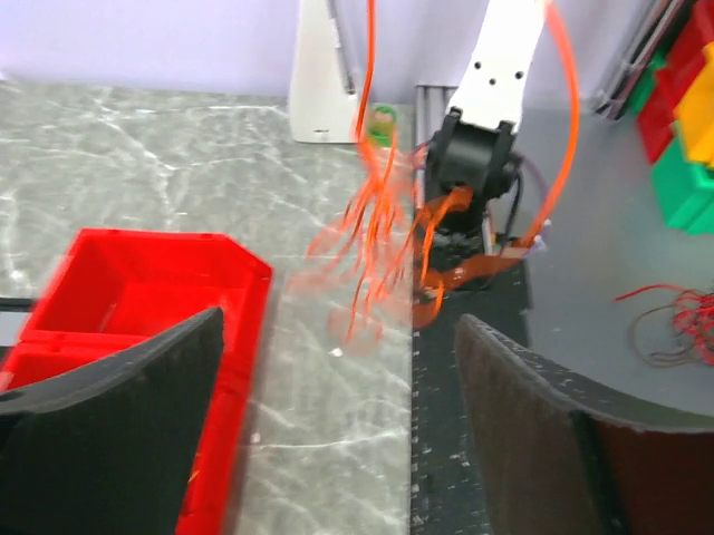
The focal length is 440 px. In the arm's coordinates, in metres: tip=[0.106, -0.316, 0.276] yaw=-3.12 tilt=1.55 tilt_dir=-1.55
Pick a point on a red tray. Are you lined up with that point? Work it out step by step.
Red tray: at (123, 287)
Where the gripper would land if it went straight down: (347, 489)
Gap right in the picture ≈ -0.241 m
Gap up in the picture ≈ 0.188 m
Picture right, in the arm's axes = (cos(yaw), sin(yaw)) = (cos(-3.12), sin(-3.12)) = (-1.000, -0.022)
Picture up, in the arm's axes = (-sin(yaw), cos(yaw)) = (0.022, -1.000)
Move = gap right × picture right + gap up × picture up = -0.241 × (-1.000, -0.022) + 0.188 × (0.022, -1.000) = (0.245, -0.183) m
Goal = tip + move = (0.106, -0.316) + (0.245, -0.183) = (0.351, -0.499) m
Length of the move = √(0.245² + (-0.183)²) = 0.306 m
Lined up (within 0.02 m)? 0.306 ≥ 0.02, so no
